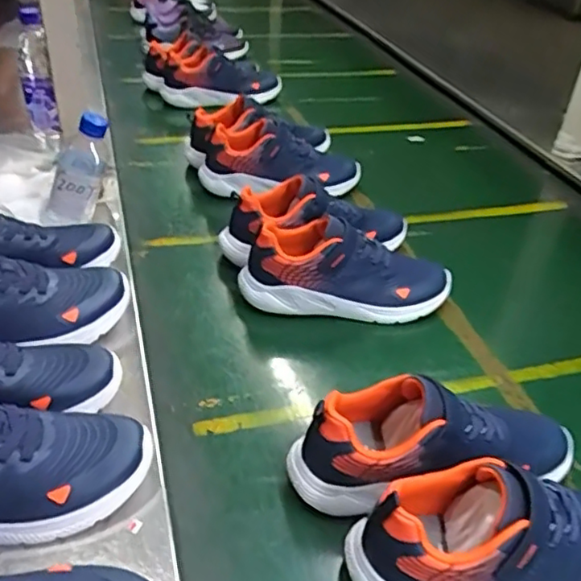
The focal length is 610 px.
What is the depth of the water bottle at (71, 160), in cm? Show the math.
Edges: (96, 112), (66, 224)
True span across the view ≈ 14.3 cm
Span in pixels = √((96 - 66)² + (224 - 112)²) = 116 px
Depth = focal length · true span / span in pixels = 610 · 14.3 / 116 = 75.2 cm
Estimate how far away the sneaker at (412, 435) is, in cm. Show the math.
Edges: (287, 477), (567, 429)
True span across the view ≈ 25.0 cm
Span in pixels = √((567 - 287)² + (477 - 429)²) = 284 px
Depth = focal length · true span / span in pixels = 610 · 25.0 / 284 = 53.7 cm
